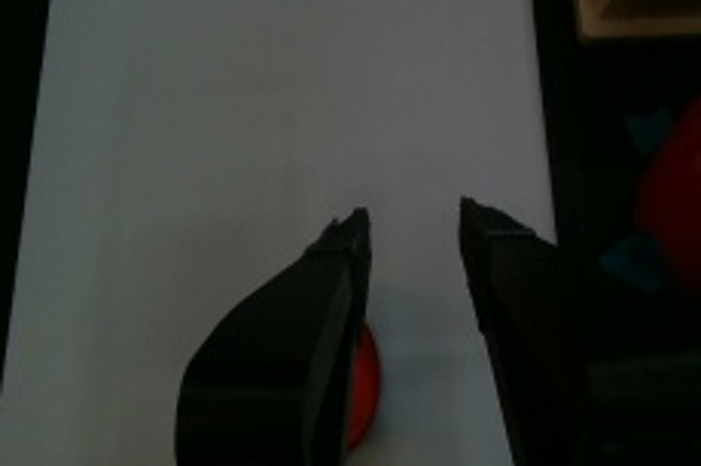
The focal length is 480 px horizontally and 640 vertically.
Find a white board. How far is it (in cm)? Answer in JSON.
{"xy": [275, 56], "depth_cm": 23.7}
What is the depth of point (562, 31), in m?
0.239
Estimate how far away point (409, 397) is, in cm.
20.7
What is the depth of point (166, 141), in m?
0.229
